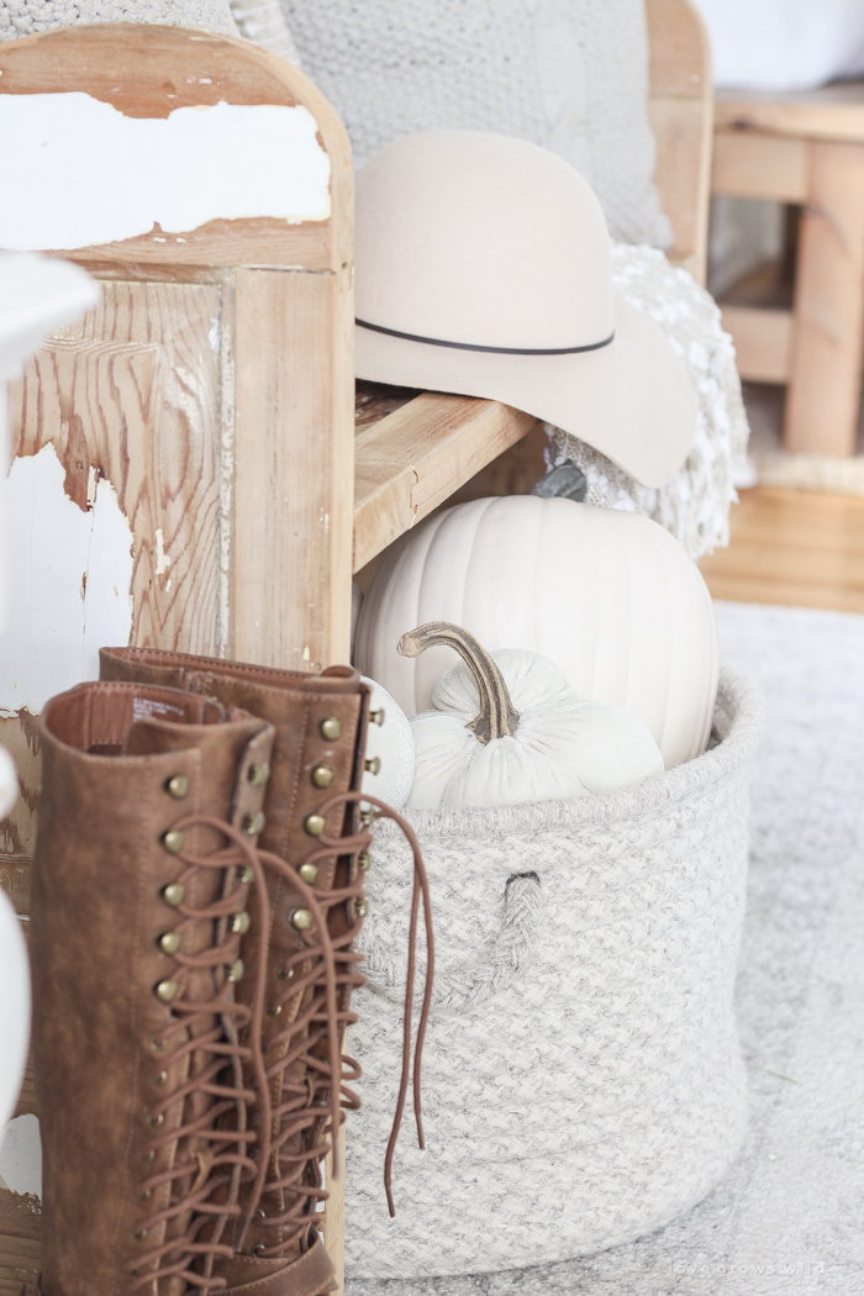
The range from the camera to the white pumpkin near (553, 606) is 131 centimetres.
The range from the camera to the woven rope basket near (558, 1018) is 118 centimetres.
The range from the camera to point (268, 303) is 103 centimetres.
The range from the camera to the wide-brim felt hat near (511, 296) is 134 centimetres.
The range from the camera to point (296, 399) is 104 centimetres.
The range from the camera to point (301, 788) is 101 centimetres.
